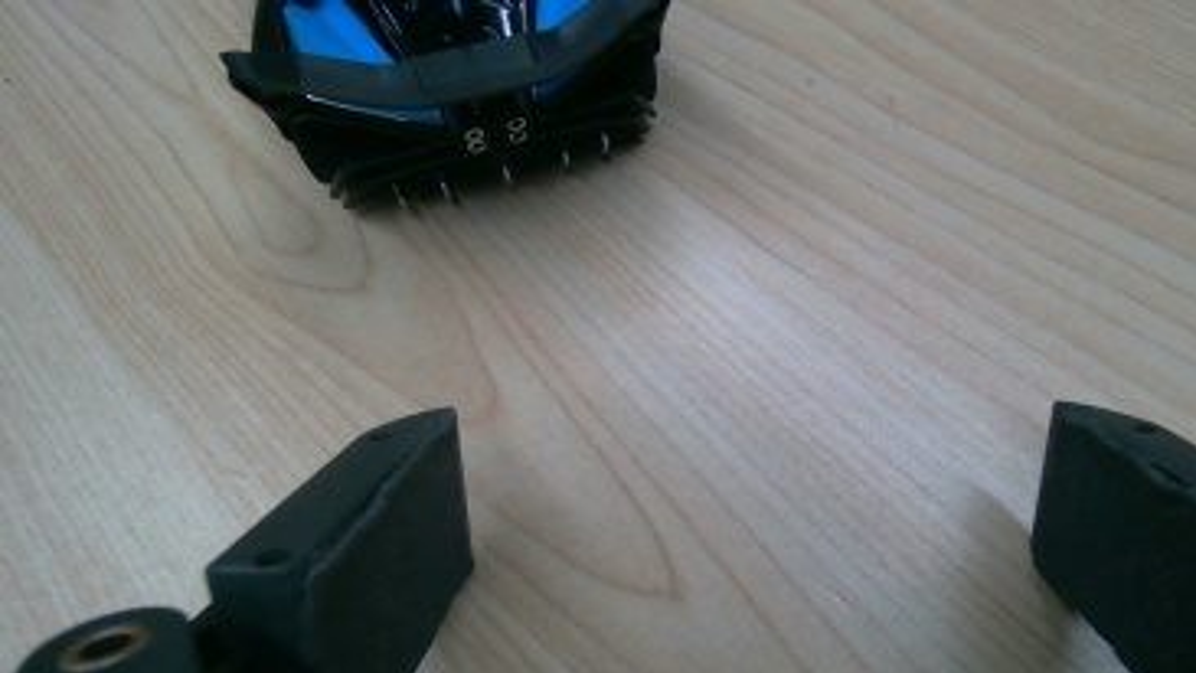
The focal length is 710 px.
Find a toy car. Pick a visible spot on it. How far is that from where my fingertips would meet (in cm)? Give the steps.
Where the fingertips would meet: pixel (747, 433), depth ≈ 11.2 cm
Toy car: pixel (449, 89), depth ≈ 11.0 cm
Ahead = object depth - fingertip depth = 11.0 - 11.2 = -0.2 cm
Right of the fingertips ≈ -4.6 cm
Down from the fingertips ≈ -5.3 cm
Total distance = sqrt(ahead^2 + right^2 + down^2) = sqrt((-0.2)^2 + (-4.6)^2 + (-5.3)^2) = 7.0 cm
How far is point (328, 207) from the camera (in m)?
0.133
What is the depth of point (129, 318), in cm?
12.1
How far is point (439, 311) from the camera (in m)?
0.122
